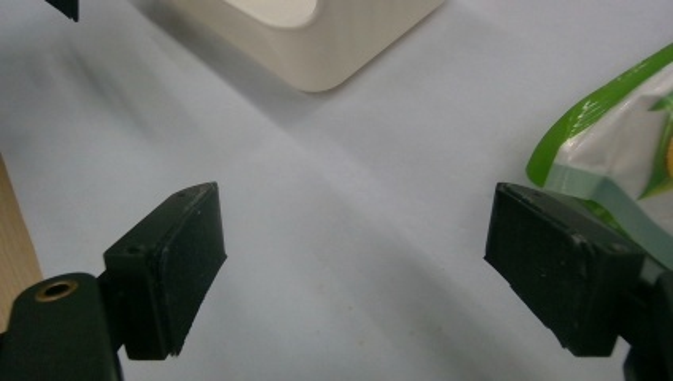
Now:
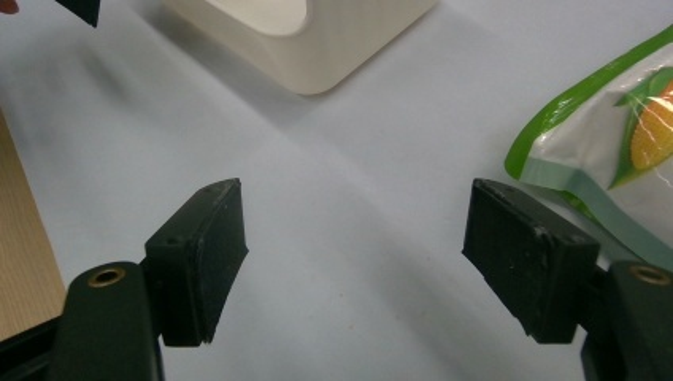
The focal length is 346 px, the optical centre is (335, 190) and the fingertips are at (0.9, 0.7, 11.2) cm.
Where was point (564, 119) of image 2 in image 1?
[591, 124]
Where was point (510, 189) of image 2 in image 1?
[537, 194]
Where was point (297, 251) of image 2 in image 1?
[295, 258]
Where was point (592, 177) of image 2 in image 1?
[621, 185]
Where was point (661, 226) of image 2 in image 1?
out of view
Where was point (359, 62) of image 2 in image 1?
[367, 59]
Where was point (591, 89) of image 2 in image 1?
[619, 92]
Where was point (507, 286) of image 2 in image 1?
[538, 296]
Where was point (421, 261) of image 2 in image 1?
[435, 270]
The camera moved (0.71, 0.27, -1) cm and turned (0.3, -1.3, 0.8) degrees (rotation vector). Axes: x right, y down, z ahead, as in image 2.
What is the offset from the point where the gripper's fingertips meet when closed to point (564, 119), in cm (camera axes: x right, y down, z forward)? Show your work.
In image 1: (591, 124)
Lens distortion: small
Corrected for the turn = (591, 124) rotated by (-0.3, 1.3, -0.8) degrees = (602, 121)
Disparity in x = 602 - 564 = 38 px
Pixels from centre = 602 - 335 = 267 px
Depth = (focal length · move right - pixels from centre · move ahead) / disparity = (346 · 0.71 - 267 · (-1)) / 38 = (245.66 - (-267)) / 38 = 512.66 / 38 = 13.5 cm
Right of the camera = (x - centre x) · depth / focal length = (564 - 335) · 13.5 / 346 = 8.9 cm
Down from the camera = (y - centre y) · depth / focal length = (119 - 190) · 13.5 / 346 = -2.8 cm
Offset = (right, down, depth) - fingertips = (8.9, -2.8, 13.5) - (0.9, 0.7, 11.2) = (8.0, -3.5, 2.3) cm
Between the fingers? no
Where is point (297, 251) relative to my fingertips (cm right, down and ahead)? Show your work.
In image 1: (295, 258)
Lens distortion: small
Corrected for the turn = (295, 258) rotated by (-0.3, 1.3, -0.8) degrees = (304, 260)
Disparity in y = 260 - 251 = 9 px, too small to triangulate
Depth by eye ≈ 15.7 cm
Right of the camera = (x - centre x) · depth / focal length = (297 - 335) · 15.7 / 346 = -1.7 cm
Down from the camera = (y - centre y) · depth / focal length = (251 - 190) · 15.7 / 346 = 2.8 cm
Offset = (right, down, depth) - fingertips = (-1.7, 2.8, 15.7) - (0.9, 0.7, 11.2) = (-2.6, 2.1, 4.5) cm
Between the fingers? no
